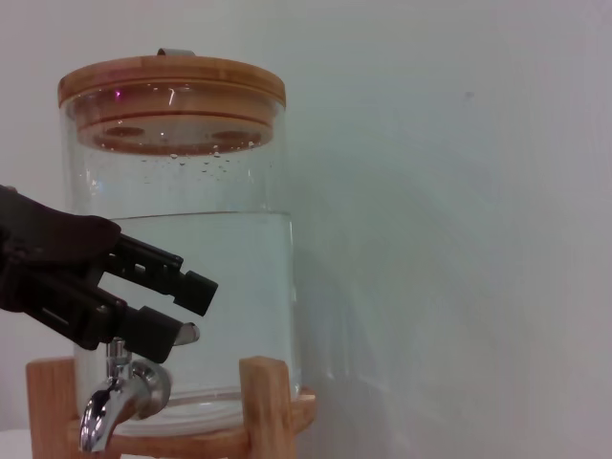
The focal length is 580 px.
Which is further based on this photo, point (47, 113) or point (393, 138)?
point (47, 113)

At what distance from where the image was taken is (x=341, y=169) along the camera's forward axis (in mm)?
485

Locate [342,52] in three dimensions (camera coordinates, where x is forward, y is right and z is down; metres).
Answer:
(0.484, 0.025, -0.150)

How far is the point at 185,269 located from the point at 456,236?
0.673 ft

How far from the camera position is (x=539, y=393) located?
16.03 inches

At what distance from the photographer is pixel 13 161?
74.4cm

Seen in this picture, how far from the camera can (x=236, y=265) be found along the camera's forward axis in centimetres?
35.7

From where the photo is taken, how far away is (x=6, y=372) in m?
0.790

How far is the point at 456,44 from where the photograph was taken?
1.421ft

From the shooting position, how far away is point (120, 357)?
317mm

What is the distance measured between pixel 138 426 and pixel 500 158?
29.9 cm

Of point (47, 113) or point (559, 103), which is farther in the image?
point (47, 113)

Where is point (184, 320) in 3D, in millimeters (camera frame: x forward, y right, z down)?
(343, -76, 53)

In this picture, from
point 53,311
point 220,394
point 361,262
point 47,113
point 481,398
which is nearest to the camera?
point 53,311

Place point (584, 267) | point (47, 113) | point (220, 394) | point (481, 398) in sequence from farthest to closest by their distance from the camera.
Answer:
point (47, 113) → point (481, 398) → point (584, 267) → point (220, 394)

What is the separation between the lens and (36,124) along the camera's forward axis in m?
0.714

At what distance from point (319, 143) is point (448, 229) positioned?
134 millimetres

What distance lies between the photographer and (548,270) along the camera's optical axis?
0.401 meters

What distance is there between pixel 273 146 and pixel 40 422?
24.2 cm

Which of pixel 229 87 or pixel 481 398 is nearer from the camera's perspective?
pixel 229 87

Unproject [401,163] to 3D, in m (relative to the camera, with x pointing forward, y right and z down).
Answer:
(0.456, 0.070, -0.054)

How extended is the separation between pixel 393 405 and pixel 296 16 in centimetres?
34.1

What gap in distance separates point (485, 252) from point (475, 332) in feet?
0.195
